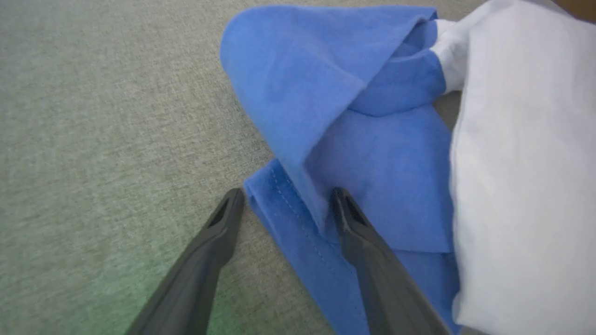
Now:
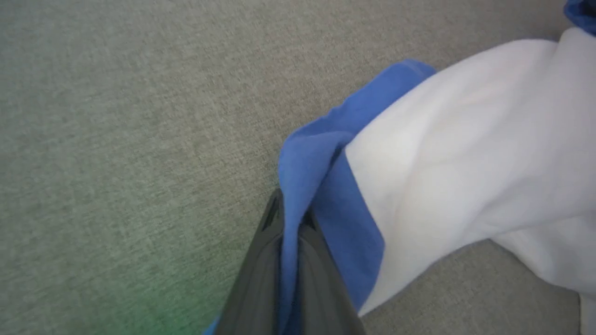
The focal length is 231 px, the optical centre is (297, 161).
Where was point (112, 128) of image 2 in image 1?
[47, 263]
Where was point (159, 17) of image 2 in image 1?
[121, 104]
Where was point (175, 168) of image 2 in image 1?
[119, 322]
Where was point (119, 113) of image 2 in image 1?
[57, 241]
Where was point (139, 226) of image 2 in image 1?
out of view
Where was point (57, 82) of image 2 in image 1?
out of view
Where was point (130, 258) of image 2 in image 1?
out of view
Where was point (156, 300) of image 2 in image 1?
out of view
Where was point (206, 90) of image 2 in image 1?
[167, 204]
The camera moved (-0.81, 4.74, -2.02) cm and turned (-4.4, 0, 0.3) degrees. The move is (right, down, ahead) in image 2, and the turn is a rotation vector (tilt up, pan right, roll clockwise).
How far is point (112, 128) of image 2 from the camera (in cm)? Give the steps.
Same point in image 1: (47, 263)
Lens distortion: too large to triangulate
Estimated depth ≈ 10.3 cm
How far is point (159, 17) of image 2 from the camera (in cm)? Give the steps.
Same point in image 1: (121, 104)
Lens distortion: small
Without the rotation = (121, 104) rotated by (4.4, 0, -0.3) degrees = (117, 86)
Shift in y = 86 − 17 = 69 px
Pixels from centre = 86 − 161 = -75 px
Depth = (focal length × move down − pixels from centre × move ahead) ÷ shift = (231 × 4.74 − (-75) × (-2.02)) ÷ 69 = (1094.94 − 151.5) ÷ 69 = 943.44 ÷ 69 = 13.7 cm
